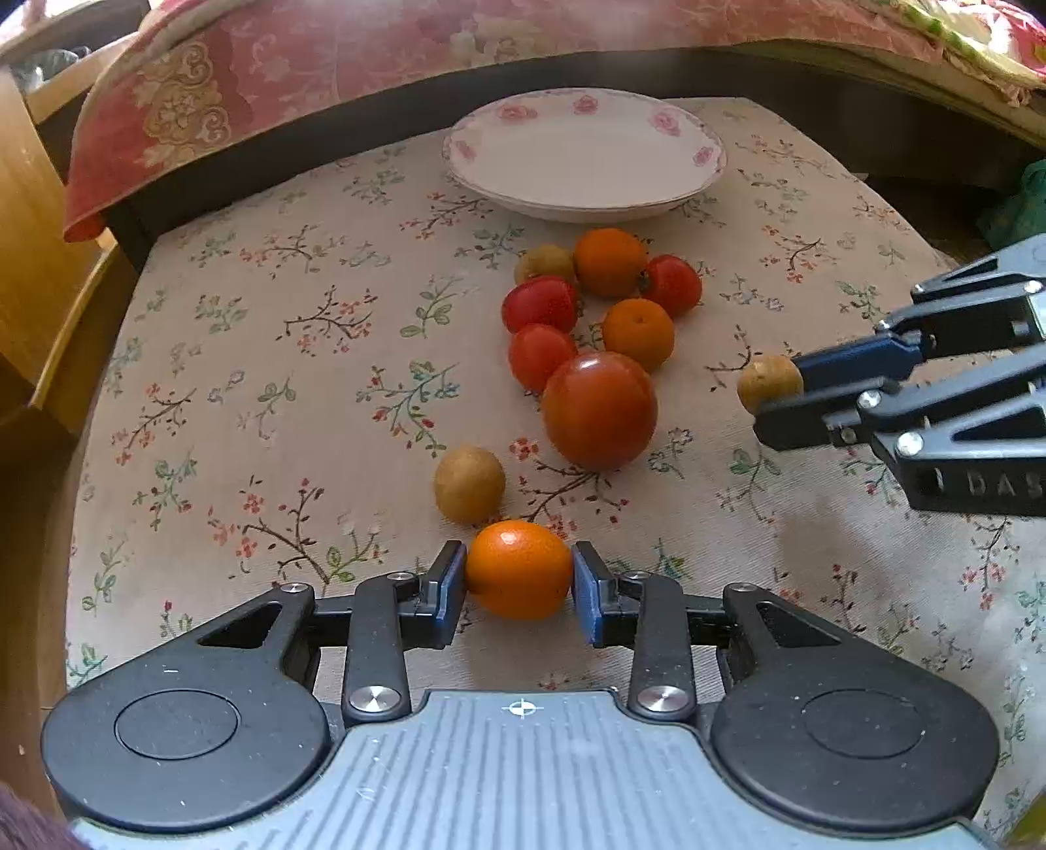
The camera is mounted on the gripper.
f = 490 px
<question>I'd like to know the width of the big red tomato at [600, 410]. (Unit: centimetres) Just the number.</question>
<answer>4.1</answer>
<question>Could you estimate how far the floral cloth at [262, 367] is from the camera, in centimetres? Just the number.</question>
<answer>22.5</answer>
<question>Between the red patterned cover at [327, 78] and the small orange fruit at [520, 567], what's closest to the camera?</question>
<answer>small orange fruit</answer>
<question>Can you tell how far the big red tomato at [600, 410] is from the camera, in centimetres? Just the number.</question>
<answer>16.3</answer>
